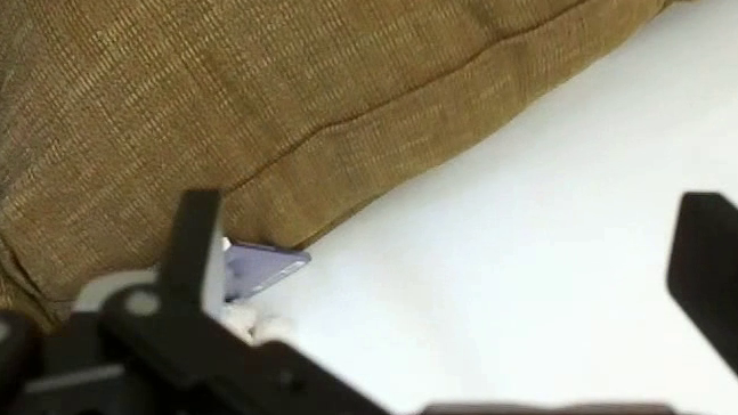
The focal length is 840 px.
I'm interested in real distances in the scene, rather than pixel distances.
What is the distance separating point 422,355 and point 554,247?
14.7cm

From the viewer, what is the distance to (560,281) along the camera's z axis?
0.74m

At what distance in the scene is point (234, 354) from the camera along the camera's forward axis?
0.10m

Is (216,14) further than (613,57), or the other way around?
(613,57)

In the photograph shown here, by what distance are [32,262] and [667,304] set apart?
0.51m

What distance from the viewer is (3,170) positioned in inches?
22.44

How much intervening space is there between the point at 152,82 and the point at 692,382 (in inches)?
19.23

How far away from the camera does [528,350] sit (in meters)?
0.73

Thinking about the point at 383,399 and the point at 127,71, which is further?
the point at 383,399

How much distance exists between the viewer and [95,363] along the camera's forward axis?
4.34 inches

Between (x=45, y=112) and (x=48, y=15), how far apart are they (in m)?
0.07

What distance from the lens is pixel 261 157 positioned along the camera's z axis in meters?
0.59

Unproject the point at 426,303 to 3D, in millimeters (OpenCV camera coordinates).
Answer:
(48, 84, 756)

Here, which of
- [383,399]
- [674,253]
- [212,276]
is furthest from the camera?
[383,399]

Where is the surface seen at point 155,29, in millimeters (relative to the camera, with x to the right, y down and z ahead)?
(-142, -118, 537)

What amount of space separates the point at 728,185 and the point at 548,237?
154 millimetres

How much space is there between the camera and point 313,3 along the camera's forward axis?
543mm

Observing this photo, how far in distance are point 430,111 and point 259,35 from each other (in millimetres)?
141

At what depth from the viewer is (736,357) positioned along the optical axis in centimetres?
14.6

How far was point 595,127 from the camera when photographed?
2.487 ft

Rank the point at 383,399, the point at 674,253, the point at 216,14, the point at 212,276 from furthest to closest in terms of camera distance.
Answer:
the point at 383,399
the point at 216,14
the point at 674,253
the point at 212,276

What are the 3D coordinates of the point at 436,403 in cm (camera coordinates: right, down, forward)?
(5.5, 16.4, 73.7)

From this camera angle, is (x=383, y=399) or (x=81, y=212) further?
(x=383, y=399)
